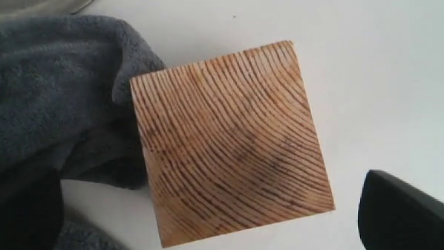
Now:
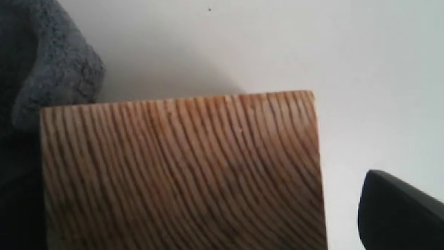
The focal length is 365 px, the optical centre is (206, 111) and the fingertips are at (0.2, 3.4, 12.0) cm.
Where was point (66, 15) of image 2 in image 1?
[137, 32]
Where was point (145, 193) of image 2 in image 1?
[194, 119]
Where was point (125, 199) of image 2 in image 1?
[183, 123]
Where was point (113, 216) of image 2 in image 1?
[178, 134]
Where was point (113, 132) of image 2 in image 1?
[171, 85]
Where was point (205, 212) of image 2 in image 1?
[233, 126]
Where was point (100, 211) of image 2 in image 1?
[170, 132]
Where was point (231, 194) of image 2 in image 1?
[248, 113]
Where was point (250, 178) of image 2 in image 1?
[258, 101]
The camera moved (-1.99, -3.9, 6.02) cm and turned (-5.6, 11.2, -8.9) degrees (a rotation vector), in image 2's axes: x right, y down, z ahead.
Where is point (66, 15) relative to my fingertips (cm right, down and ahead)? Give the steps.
Same point in image 1: (137, 32)
Lens distortion: small
With the camera's turn undone = (137, 32) rotated by (5.6, -11.2, 8.9) degrees = (74, -28)
Parallax in y = -28 − 15 = -43 px
Pixels from centre = -28 − 111 = -139 px
Depth = (focal length × move down − pixels from centre × move ahead) ÷ parallax = (365 × (-3.9) − (-139) × 6.02) ÷ (-43) = (-1423.5 − (-836.78)) ÷ (-43) = -586.72 ÷ (-43) = 13.6 cm
Right of the camera = (x − centre x) × depth ÷ focal length = (66 − 206) × 13.6 ÷ 365 = -5.2 cm
Down from the camera = (y − centre y) × depth ÷ focal length = (15 − 111) × 13.6 ÷ 365 = -3.6 cm
From the fingertips = (right, down, depth) − fingertips = (-5.2, -3.6, 13.6) − (0.2, 3.4, 12.0) = (-5.4, -7.0, 1.6) cm
Is that point where the fingertips would close? no
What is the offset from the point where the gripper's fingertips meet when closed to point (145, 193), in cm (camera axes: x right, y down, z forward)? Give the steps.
Same point in image 1: (194, 119)
Lens distortion: small
With the camera's turn undone = (194, 119) rotated by (5.6, -11.2, 8.9) degrees = (123, 75)
Parallax in y = 75 − 193 = -118 px
Pixels from centre = 75 − 111 = -36 px
Depth = (focal length × move down − pixels from centre × move ahead) ÷ parallax = (365 × (-3.9) − (-36) × 6.02) ÷ (-118) = (-1423.5 − (-216.72)) ÷ (-118) = -1206.78 ÷ (-118) = 10.2 cm
Right of the camera = (x − centre x) × depth ÷ focal length = (145 − 206) × 10.2 ÷ 365 = -1.7 cm
Down from the camera = (y − centre y) × depth ÷ focal length = (193 − 111) × 10.2 ÷ 365 = 2.3 cm
From the fingertips = (right, down, depth) − fingertips = (-1.7, 2.3, 10.2) − (0.2, 3.4, 12.0) = (-1.9, -1.1, -1.8) cm
Is that point where the fingertips would close? maybe
